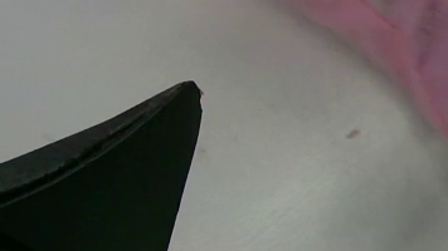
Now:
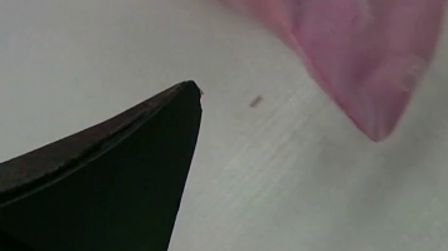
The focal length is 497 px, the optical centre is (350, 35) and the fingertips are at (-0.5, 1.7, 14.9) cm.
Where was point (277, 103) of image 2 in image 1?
[371, 138]
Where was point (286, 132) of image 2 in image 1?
[375, 165]
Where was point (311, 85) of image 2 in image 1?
[404, 127]
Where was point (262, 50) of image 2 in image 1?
[365, 91]
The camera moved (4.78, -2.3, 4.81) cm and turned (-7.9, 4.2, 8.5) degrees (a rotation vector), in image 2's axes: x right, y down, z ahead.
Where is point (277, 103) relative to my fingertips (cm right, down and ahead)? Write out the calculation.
Match in image 1: (371, 138)
Lens distortion: small
Corrected for the turn = (371, 138) rotated by (7.9, -4.2, -8.5) degrees = (344, 67)
Shift in x = 344 - 277 = 67 px
Pixels from centre = 344 - 350 = -6 px
Depth = (focal length · move right - pixels from centre · move ahead) / shift = (497 · 4.78 - (-6) · 4.81) / 67 = (2375.66 - (-28.86)) / 67 = 2404.52 / 67 = 35.9 cm
Right of the camera = (x - centre x) · depth / focal length = (277 - 350) · 35.9 / 497 = -5.3 cm
Down from the camera = (y - centre y) · depth / focal length = (103 - 35) · 35.9 / 497 = 4.9 cm
Offset = (right, down, depth) - fingertips = (-5.3, 4.9, 35.9) - (-0.5, 1.7, 14.9) = (-4.8, 3.2, 21.0) cm
If I closed now, would that point be between the fingertips? no
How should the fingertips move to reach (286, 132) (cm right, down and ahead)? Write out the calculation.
Match in image 1: (375, 165)
Lens distortion: small
Corrected for the turn = (375, 165) rotated by (7.9, -4.2, -8.5) degrees = (352, 92)
Shift in x = 352 - 286 = 66 px
Pixels from centre = 352 - 350 = 2 px
Depth = (focal length · move right - pixels from centre · move ahead) / shift = (497 · 4.78 - 2 · 4.81) / 66 = (2375.66 - 9.62) / 66 = 2366.04 / 66 = 35.8 cm
Right of the camera = (x - centre x) · depth / focal length = (286 - 350) · 35.8 / 497 = -4.6 cm
Down from the camera = (y - centre y) · depth / focal length = (132 - 35) · 35.8 / 497 = 7.0 cm
Offset = (right, down, depth) - fingertips = (-4.6, 7.0, 35.8) - (-0.5, 1.7, 14.9) = (-4.1, 5.3, 20.9) cm
If I closed now, would that point be between the fingertips? no
